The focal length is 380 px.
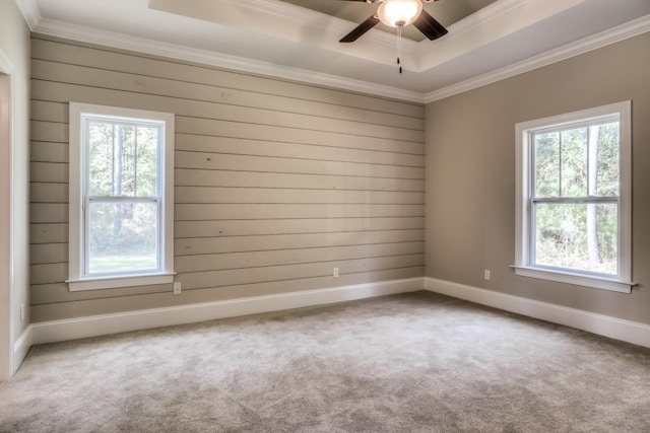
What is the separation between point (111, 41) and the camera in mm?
3400

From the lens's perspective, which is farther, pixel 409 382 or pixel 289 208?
pixel 289 208

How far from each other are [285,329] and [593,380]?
7.96ft

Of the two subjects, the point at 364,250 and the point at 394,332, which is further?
the point at 364,250

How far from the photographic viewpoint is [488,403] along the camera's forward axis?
7.41ft

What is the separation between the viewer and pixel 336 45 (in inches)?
149

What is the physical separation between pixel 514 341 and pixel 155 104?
12.9 ft

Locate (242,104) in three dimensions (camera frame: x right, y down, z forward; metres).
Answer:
(-0.88, -1.19, 4.02)

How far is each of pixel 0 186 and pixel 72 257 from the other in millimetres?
976

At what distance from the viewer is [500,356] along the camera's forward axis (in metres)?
2.97

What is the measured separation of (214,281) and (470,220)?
3.13m

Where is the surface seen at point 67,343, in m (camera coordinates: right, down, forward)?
(-2.19, 1.08, 3.21)

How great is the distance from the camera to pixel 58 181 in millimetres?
3244

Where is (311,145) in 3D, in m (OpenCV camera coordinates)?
(-0.16, -0.84, 4.45)

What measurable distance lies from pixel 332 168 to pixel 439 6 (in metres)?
2.01

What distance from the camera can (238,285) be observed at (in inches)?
159

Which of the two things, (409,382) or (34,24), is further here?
(34,24)

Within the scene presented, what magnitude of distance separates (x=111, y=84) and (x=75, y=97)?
32 centimetres

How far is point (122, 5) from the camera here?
2959 mm

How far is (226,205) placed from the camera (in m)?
3.95

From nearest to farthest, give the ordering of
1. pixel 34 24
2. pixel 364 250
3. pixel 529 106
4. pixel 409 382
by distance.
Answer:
1. pixel 409 382
2. pixel 34 24
3. pixel 529 106
4. pixel 364 250

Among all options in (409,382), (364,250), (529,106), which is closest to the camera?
(409,382)

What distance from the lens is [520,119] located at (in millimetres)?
4121
